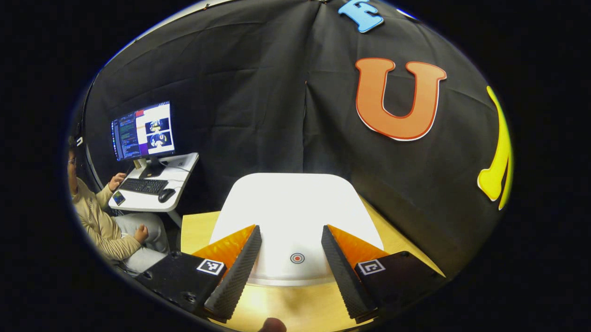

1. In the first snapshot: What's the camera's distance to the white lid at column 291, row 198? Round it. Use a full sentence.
From the lens, the white lid at column 291, row 198 is about 0.21 m away.
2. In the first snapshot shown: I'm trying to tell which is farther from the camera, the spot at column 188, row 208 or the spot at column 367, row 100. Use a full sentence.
Comparing the spot at column 188, row 208 with the spot at column 367, row 100, the object at greater depth is the spot at column 188, row 208.
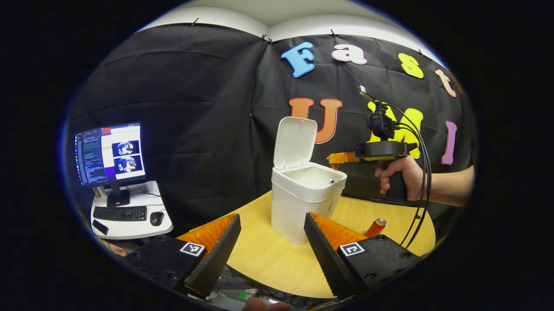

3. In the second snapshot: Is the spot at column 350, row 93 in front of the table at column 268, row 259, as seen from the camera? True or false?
false
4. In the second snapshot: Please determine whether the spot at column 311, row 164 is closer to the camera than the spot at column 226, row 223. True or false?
false
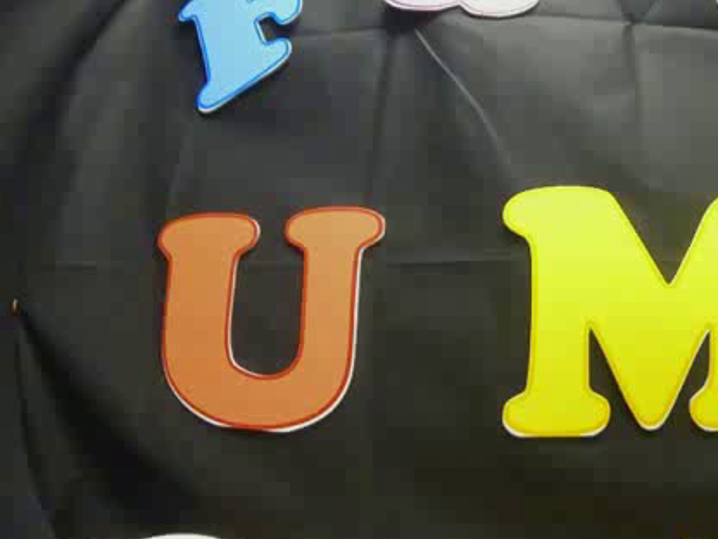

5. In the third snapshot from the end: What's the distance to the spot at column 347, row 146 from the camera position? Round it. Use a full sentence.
The range from the camera to the spot at column 347, row 146 is 0.51 m.
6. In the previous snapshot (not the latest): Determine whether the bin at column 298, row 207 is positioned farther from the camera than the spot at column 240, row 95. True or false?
false
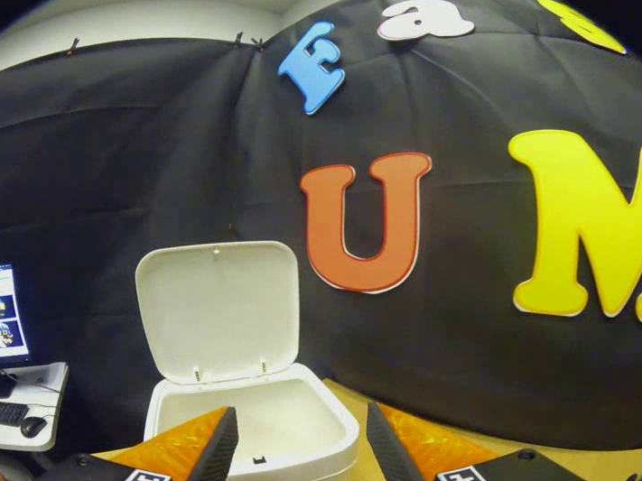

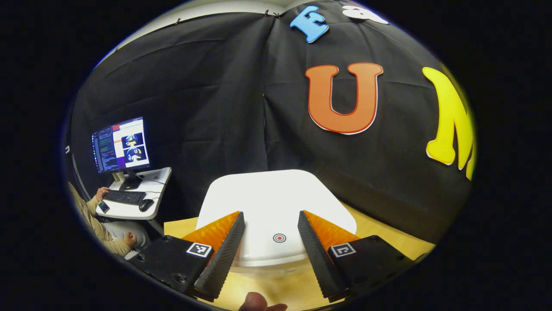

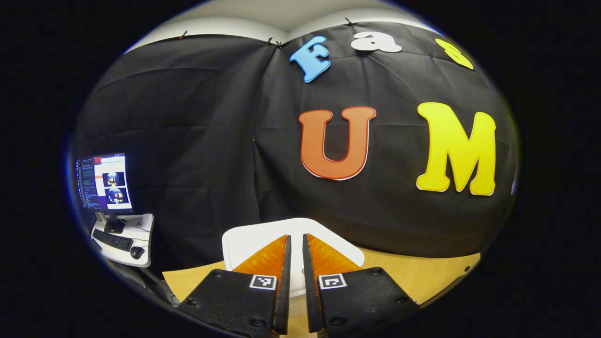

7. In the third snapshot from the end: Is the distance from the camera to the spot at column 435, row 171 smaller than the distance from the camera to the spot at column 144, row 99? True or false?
true
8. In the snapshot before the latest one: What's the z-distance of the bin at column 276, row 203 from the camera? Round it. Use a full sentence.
Along the camera's viewing axis, the bin at column 276, row 203 is 0.18 m out.
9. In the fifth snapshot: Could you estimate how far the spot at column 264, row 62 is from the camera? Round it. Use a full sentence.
The camera sees the spot at column 264, row 62 at a depth of 0.56 m.
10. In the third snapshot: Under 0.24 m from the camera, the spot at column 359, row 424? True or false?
false
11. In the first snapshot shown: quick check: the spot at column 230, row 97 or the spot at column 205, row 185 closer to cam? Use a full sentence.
In the comparison between the spot at column 230, row 97 and the spot at column 205, row 185, the closer to the camera is the spot at column 230, row 97.
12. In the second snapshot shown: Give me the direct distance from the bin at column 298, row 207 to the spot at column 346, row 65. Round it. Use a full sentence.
Measured point to point, the bin at column 298, row 207 and the spot at column 346, row 65 are 0.85 m apart.
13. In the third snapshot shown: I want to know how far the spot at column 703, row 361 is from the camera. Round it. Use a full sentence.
The estimated depth of the spot at column 703, row 361 from the camera is 0.48 m.
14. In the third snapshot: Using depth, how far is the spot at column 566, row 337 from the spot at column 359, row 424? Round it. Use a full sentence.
The vector from the spot at column 566, row 337 to the spot at column 359, row 424 has a length of 0.25 m.
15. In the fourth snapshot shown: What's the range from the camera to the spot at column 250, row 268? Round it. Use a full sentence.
In camera coordinates, the spot at column 250, row 268 has a depth of 0.33 m.
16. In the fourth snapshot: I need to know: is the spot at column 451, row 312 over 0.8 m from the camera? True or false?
false
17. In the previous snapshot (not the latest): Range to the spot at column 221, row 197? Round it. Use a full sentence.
The spot at column 221, row 197 is at a depth of 0.18 m.
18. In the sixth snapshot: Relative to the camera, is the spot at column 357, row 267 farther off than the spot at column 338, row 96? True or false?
false
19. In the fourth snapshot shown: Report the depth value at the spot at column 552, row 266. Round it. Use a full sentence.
In camera coordinates, the spot at column 552, row 266 has a depth of 0.31 m.
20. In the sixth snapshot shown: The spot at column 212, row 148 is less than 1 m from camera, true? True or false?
true
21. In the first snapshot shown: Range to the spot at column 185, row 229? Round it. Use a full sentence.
Looking through the camera, the spot at column 185, row 229 is about 0.35 m away.
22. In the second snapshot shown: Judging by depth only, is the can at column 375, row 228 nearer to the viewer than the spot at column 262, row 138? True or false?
true
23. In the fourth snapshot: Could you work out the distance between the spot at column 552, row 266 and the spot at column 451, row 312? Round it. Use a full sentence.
A string stretched from the spot at column 552, row 266 to the spot at column 451, row 312 would measure 0.19 m.
